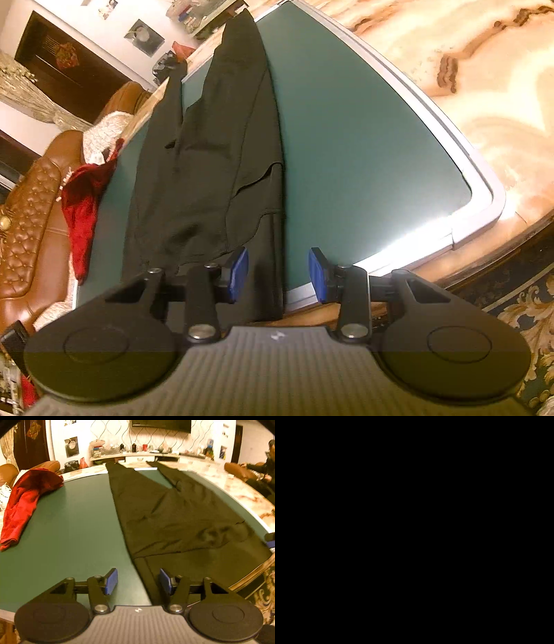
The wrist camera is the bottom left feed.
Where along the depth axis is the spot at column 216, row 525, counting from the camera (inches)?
9.4

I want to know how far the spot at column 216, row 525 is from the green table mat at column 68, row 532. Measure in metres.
0.319

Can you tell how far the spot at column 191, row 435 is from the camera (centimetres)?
173.4

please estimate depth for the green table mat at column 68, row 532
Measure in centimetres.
24.7

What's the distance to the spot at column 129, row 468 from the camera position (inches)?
22.4

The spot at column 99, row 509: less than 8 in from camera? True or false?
false

